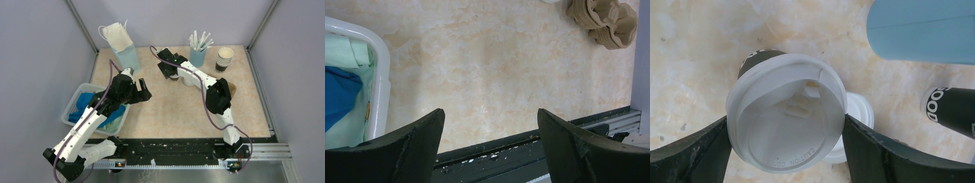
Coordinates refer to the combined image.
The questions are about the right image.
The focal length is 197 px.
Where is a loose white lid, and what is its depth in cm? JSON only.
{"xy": [859, 112], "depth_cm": 26.1}
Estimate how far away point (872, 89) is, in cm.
31.0
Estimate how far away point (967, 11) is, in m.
0.168
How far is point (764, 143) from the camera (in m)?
0.128
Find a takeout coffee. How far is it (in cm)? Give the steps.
Pixel: (785, 116)
Endpoints: (774, 173), (795, 54)
Size in the image = sqrt((795 - 774)^2 + (173 - 54)^2) = 121 px
Real size: about 8.4 cm
Distance from the camera = focal length * real size / size in the image = 197 * 8.4 / 121 = 13.7 cm
